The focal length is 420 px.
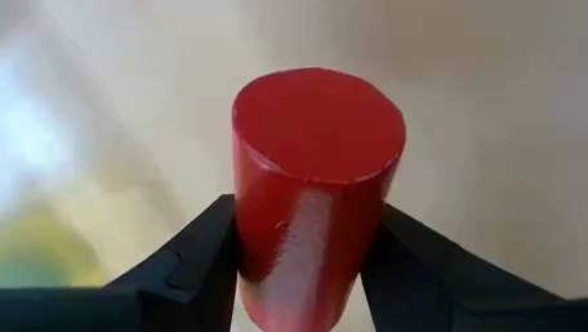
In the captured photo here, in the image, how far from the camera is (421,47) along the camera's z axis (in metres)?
0.147

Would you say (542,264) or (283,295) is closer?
(283,295)

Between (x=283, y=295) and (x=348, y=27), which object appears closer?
(x=283, y=295)

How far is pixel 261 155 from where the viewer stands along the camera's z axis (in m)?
0.063

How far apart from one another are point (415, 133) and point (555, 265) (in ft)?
0.254

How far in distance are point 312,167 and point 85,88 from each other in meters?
0.191

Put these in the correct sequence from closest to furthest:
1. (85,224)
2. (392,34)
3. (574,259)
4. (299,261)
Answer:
(299,261), (392,34), (574,259), (85,224)

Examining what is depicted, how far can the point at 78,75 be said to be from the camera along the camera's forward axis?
20.8cm

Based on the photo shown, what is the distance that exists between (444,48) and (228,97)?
9.0 centimetres

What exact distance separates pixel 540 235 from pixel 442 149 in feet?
0.168

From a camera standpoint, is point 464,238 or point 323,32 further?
point 464,238

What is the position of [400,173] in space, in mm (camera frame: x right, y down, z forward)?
(43, 3, 176)

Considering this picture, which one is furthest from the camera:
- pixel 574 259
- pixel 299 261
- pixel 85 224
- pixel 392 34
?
pixel 85 224

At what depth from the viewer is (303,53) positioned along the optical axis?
0.533ft

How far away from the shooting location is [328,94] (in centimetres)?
7.4

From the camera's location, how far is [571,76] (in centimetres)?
13.8

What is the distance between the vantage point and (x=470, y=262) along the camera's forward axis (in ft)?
0.237

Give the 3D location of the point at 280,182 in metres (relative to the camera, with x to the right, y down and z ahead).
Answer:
(-0.002, 0.002, 0.062)

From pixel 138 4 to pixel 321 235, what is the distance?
0.152m

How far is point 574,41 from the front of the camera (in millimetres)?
132

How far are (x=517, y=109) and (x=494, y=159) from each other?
0.068 feet

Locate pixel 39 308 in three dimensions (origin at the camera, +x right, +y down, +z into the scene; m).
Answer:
(-0.022, 0.012, 0.034)

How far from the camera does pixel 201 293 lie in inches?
2.42
